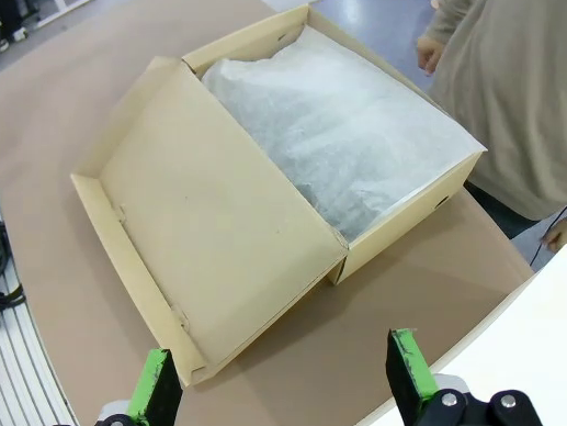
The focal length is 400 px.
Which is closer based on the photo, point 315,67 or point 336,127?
point 336,127

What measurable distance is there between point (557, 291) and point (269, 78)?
1.396 ft

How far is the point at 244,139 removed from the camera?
1.358ft

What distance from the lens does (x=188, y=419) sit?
15.40 inches

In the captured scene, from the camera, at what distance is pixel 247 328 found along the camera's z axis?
1.316ft

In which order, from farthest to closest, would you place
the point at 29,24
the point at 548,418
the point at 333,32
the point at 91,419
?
the point at 29,24 → the point at 333,32 → the point at 91,419 → the point at 548,418

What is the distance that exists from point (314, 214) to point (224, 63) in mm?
266

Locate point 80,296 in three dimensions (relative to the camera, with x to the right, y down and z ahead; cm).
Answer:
(-26.3, 10.5, 45.9)

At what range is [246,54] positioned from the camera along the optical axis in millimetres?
539

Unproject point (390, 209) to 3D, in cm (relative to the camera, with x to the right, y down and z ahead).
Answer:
(10.1, -0.4, 36.6)

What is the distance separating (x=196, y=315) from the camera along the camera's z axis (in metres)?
0.44

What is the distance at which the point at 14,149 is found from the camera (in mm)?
578

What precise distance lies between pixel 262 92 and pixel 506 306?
355mm

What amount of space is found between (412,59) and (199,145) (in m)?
1.91

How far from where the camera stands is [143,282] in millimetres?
456

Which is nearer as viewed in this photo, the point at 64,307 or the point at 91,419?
the point at 91,419

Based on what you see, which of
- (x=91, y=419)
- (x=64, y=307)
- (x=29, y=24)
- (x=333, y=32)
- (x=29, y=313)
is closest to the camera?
(x=91, y=419)

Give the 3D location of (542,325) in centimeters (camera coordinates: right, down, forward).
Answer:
(28.5, 11.9, 35.9)

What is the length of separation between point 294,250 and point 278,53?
32.4 centimetres

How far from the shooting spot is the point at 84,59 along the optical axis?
2.216 feet

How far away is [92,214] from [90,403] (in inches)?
9.32

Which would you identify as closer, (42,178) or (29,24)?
(42,178)

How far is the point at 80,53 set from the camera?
0.69 metres
